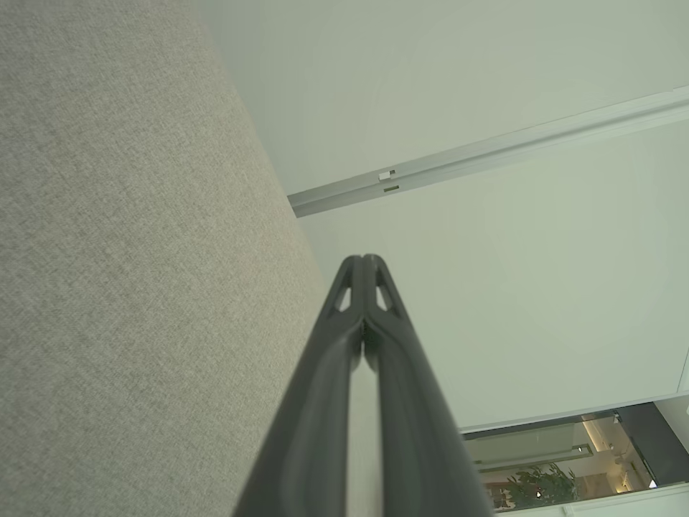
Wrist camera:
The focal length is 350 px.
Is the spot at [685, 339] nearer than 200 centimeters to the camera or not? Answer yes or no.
Yes

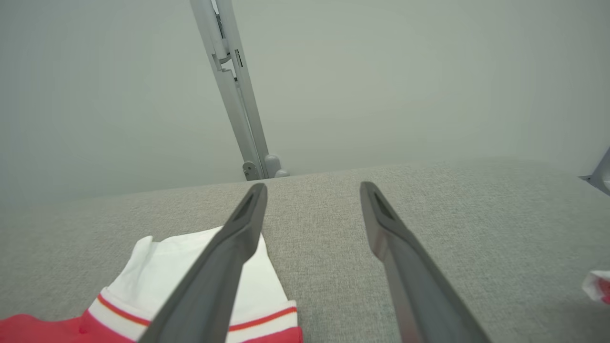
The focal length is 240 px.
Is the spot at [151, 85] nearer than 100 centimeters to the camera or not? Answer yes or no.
Yes

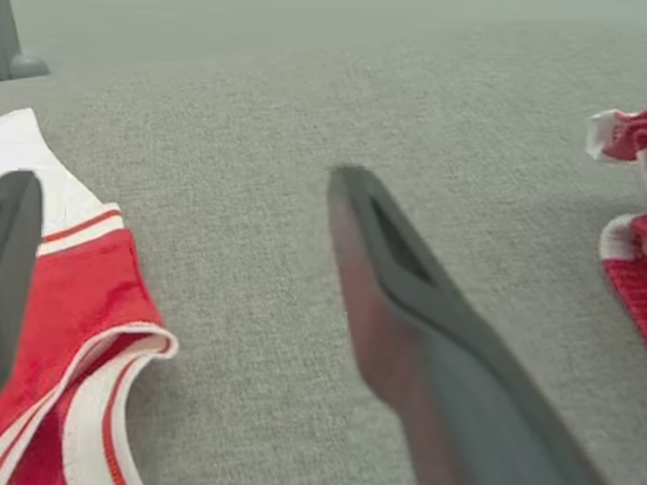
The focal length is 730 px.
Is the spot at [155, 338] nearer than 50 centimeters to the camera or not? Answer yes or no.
Yes

